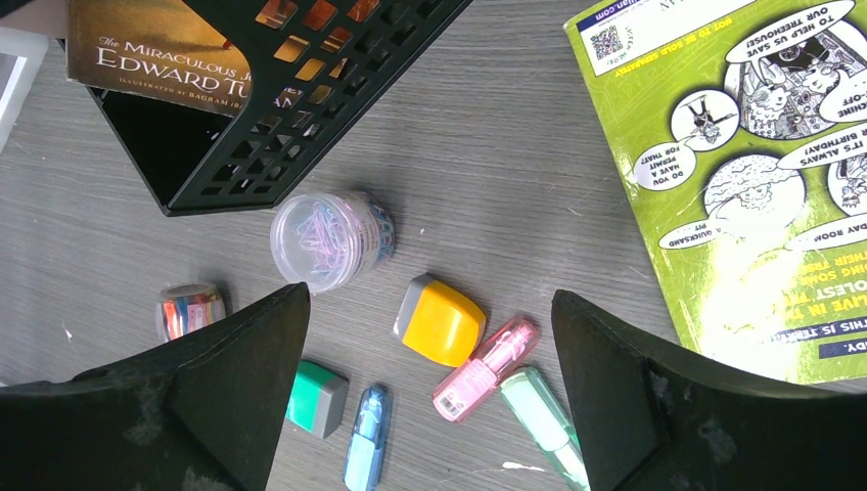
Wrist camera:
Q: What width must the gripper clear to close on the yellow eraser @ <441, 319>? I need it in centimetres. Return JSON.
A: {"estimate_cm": 5.3}
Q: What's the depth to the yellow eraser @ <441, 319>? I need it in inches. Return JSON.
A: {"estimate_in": 10.5}
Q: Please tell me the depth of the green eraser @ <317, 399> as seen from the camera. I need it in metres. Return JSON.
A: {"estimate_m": 0.317}
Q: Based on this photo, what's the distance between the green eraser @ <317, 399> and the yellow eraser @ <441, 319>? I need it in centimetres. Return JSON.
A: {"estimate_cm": 12.1}
